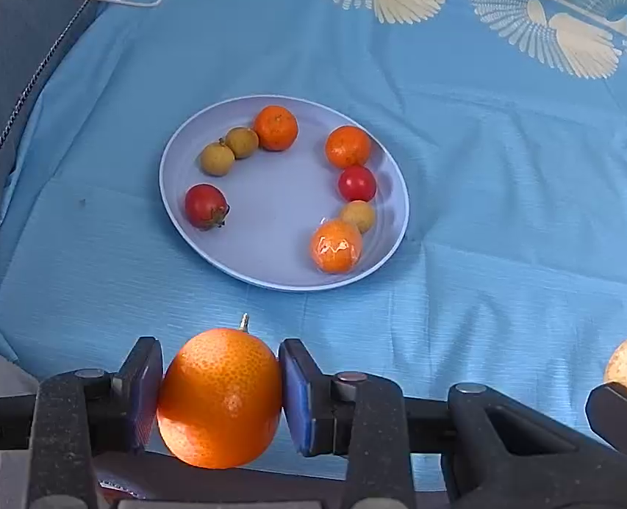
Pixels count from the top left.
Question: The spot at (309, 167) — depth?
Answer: 45.5 centimeters

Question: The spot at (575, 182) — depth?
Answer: 52.8 centimeters

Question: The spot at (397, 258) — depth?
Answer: 41.9 centimeters

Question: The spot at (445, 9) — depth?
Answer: 65.7 centimeters

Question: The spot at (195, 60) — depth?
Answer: 50.8 centimeters

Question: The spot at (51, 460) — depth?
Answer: 6.8 centimeters

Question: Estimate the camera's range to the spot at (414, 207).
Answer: 45.7 centimeters

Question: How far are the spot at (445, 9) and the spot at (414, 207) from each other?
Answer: 35.6 centimeters

